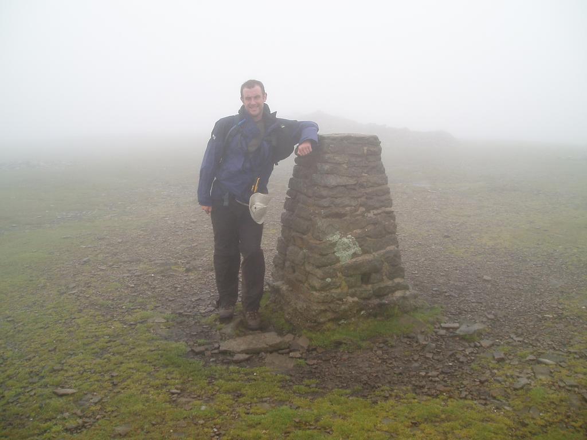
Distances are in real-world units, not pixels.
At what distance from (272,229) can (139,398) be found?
769cm

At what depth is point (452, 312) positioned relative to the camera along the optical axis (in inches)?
261

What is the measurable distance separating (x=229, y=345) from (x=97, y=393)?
5.65ft

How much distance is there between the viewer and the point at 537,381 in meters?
4.60

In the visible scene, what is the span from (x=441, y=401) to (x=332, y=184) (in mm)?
3064

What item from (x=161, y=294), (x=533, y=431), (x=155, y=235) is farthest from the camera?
(x=155, y=235)

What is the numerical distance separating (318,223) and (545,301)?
425cm

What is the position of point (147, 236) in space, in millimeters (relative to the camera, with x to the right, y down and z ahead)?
(-4211, 486, 11578)

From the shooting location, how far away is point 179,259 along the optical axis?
960cm

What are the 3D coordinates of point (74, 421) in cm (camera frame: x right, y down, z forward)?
(-221, 204, 407)

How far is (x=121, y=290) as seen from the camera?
25.3ft

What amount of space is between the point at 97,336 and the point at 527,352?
19.5 feet

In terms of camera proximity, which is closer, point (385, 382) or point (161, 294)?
point (385, 382)

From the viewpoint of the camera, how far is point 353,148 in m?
5.95

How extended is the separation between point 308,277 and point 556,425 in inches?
133

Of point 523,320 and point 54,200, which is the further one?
point 54,200

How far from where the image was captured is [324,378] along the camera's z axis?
4977 mm

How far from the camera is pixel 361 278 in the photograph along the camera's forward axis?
617 cm

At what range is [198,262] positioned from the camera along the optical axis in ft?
30.7

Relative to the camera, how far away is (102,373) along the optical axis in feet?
16.2

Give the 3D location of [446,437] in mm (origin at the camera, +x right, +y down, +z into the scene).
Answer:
(1423, 2032, 3752)

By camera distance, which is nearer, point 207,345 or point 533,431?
point 533,431

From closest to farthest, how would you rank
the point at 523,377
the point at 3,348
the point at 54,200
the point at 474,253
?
the point at 523,377
the point at 3,348
the point at 474,253
the point at 54,200
